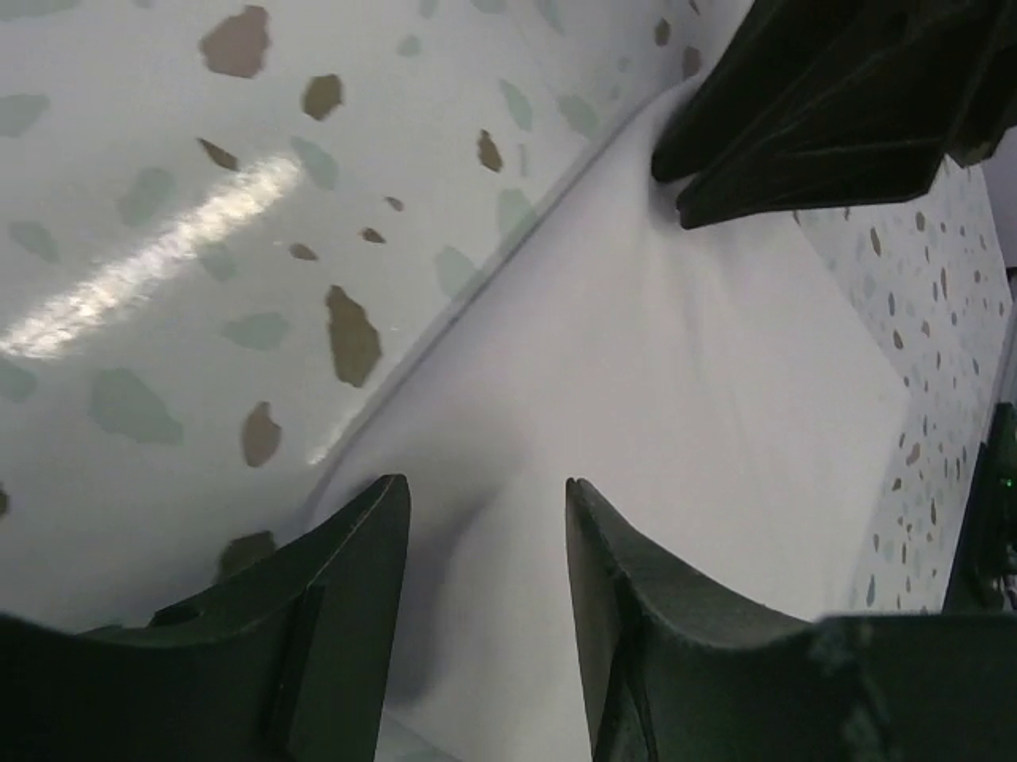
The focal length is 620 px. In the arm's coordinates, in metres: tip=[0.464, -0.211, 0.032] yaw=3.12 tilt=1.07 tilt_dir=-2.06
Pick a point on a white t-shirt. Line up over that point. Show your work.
White t-shirt: at (684, 365)
Going straight down, the gripper lands at: (428, 480)
Error right in the picture: about 0.119 m
Error up in the picture: about 0.039 m
Picture right, in the arm's axes = (cos(yaw), sin(yaw)) = (cos(3.12), sin(3.12)) = (-1.000, 0.022)
Picture up, in the arm's axes = (-sin(yaw), cos(yaw)) = (-0.022, -1.000)
Move = error right * picture right + error up * picture up = 0.119 * (-1.000, 0.022) + 0.039 * (-0.022, -1.000) = (-0.120, -0.036) m
Target = tip + move = (0.464, -0.211) + (-0.120, -0.036) = (0.344, -0.247) m
Length of the move = sqrt((-0.120)^2 + (-0.036)^2) = 0.125 m
Lined up before the move (within 0.02 m)? 0.125 >= 0.02, so no
